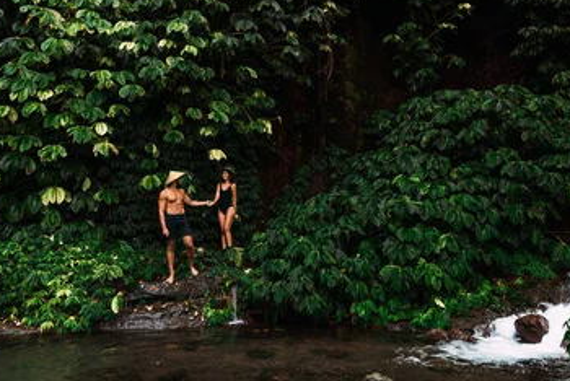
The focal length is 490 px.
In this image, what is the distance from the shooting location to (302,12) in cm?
898

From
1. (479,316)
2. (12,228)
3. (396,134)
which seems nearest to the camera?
(479,316)

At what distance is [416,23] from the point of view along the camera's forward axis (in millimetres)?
10676

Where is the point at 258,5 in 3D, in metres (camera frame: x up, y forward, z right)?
(3.23, 8.27, -0.47)

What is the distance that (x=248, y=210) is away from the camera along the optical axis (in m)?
9.14

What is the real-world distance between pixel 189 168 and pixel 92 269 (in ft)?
7.57

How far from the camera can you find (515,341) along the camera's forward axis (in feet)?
18.9

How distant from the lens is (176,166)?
8351 mm

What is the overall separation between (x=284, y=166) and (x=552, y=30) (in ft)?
19.6

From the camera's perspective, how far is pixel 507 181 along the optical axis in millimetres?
6976

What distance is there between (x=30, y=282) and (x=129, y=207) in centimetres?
188

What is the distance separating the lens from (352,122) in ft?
35.7

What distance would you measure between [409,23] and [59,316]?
8600mm

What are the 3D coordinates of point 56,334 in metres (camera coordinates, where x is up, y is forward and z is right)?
(-1.81, 6.40, -2.91)

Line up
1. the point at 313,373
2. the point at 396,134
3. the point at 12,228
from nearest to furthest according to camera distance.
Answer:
1. the point at 313,373
2. the point at 12,228
3. the point at 396,134

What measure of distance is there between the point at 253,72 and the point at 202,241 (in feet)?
10.1

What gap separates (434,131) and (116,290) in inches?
212

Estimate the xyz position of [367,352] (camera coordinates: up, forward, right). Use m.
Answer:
(-1.68, 5.32, 0.86)

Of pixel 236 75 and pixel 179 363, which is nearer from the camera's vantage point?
pixel 179 363

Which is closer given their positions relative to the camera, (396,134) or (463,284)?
(463,284)

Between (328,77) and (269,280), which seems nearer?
(269,280)

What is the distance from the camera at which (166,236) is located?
761cm

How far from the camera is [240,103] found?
8.58m
